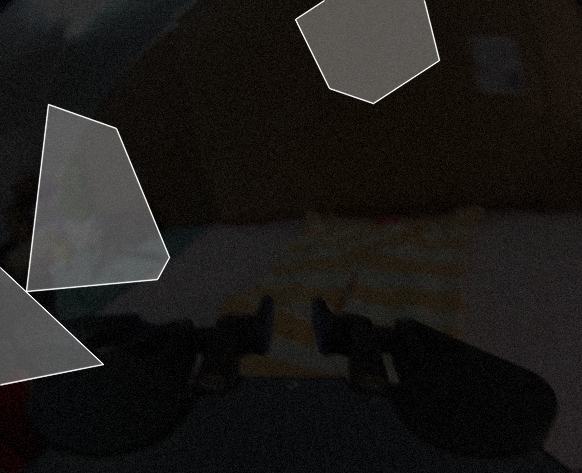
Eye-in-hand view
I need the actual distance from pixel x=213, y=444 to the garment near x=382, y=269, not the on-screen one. 28.2 cm
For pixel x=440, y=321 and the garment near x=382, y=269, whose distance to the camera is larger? The garment near x=382, y=269
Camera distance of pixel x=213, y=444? 3.8 cm
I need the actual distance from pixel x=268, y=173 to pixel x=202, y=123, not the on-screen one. 18.6 cm
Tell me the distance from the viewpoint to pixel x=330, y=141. 42.7 cm
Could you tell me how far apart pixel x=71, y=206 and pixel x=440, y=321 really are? 159.9 cm
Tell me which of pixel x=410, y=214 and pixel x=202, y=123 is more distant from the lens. Pixel x=202, y=123
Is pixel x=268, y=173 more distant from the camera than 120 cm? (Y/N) N
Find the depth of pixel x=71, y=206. 107.8 cm
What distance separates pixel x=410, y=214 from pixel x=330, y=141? 18.3 cm
